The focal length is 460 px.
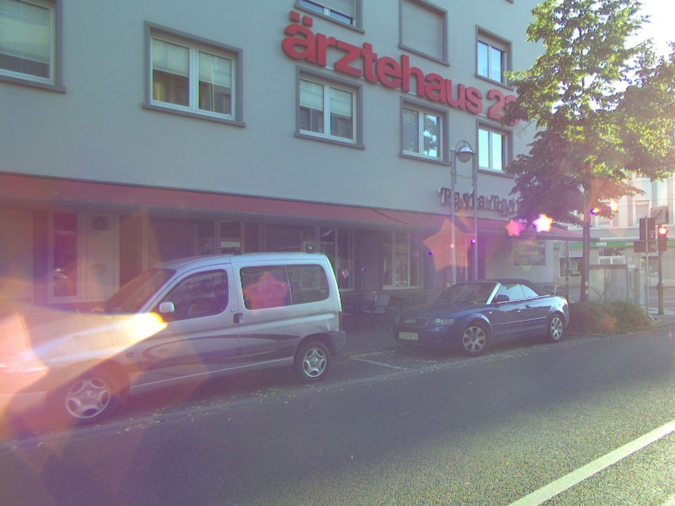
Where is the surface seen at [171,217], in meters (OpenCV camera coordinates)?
(-3.34, -0.68, 9.77)

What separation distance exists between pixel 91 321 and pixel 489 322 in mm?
6383

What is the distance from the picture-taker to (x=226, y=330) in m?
5.69

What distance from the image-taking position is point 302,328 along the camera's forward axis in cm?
634

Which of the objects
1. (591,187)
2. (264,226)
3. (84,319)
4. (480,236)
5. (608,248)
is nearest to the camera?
(84,319)

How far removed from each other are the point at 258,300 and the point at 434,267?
8127 millimetres

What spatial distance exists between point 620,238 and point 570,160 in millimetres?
30021

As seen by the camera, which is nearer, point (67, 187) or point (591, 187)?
point (67, 187)

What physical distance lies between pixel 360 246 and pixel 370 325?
86.3 inches

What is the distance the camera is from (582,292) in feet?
40.8

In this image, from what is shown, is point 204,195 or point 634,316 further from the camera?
point 634,316

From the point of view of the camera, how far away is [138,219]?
32.4ft

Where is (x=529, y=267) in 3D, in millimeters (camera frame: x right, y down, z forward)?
(7243, 510, 16753)

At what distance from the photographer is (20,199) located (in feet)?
22.8

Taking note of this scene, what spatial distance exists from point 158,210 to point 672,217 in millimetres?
41212

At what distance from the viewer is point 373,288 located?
41.3 ft

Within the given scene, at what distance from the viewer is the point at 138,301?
5.29 metres

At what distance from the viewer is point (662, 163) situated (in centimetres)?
1023

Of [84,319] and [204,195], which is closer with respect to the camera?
[84,319]

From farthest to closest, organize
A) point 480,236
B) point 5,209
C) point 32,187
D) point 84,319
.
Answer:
1. point 480,236
2. point 5,209
3. point 32,187
4. point 84,319

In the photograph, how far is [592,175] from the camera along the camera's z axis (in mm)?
12632

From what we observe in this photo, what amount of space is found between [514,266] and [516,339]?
732 cm

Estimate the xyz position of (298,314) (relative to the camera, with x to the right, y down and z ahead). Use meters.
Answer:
(-0.52, 0.81, 6.32)
